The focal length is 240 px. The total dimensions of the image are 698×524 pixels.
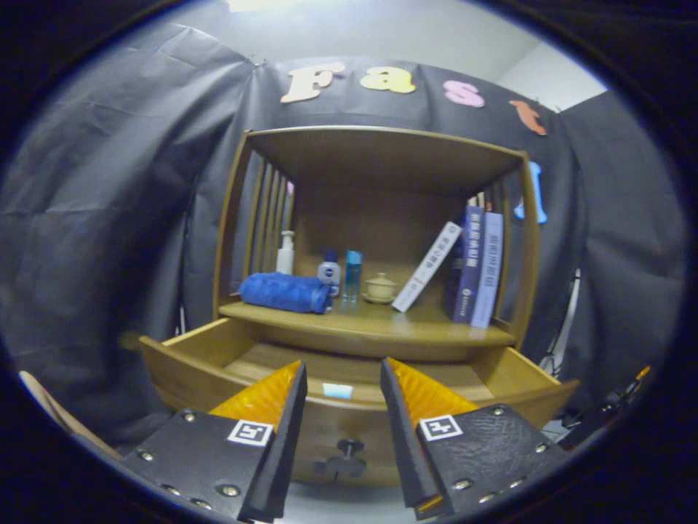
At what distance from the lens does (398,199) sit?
71.3cm

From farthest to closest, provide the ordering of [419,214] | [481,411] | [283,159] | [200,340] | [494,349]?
[419,214] → [283,159] → [494,349] → [200,340] → [481,411]

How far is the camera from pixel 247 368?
38.6 cm

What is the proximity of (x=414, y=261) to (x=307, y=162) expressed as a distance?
0.445 m

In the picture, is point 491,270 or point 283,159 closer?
point 491,270

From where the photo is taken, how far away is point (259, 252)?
52.6 cm

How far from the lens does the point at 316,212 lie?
2.423ft

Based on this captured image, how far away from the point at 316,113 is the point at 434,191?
1.984 feet

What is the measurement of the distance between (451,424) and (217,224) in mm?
851

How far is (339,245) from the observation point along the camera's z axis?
2.389 feet

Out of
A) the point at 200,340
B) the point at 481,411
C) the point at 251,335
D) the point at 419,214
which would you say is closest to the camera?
the point at 481,411

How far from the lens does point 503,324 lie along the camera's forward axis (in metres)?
0.385

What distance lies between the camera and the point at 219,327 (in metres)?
0.344

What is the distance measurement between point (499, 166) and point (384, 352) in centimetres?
54.1

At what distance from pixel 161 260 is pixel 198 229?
0.179 metres

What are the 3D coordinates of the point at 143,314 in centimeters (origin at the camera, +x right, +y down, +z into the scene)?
(-62.7, 17.6, 50.6)

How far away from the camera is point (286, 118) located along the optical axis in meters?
0.799

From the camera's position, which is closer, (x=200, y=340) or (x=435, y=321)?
(x=200, y=340)

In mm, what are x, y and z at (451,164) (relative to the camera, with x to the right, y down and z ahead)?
(233, -254, 462)

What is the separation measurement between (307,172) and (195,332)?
0.533m

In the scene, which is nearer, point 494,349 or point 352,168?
point 494,349

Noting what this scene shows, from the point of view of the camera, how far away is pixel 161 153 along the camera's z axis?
1.644 ft

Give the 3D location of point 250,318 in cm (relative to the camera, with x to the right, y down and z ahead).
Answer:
(-16.4, 10.7, 36.3)
